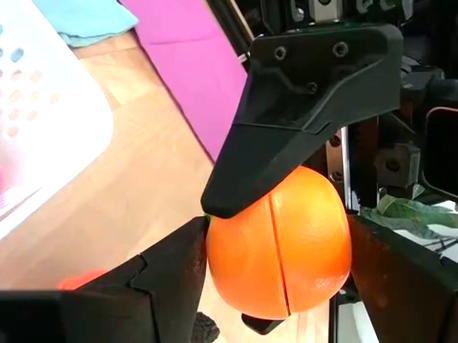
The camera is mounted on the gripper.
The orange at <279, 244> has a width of 4.8 centimeters.
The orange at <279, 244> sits 9.0 centimeters from the camera.
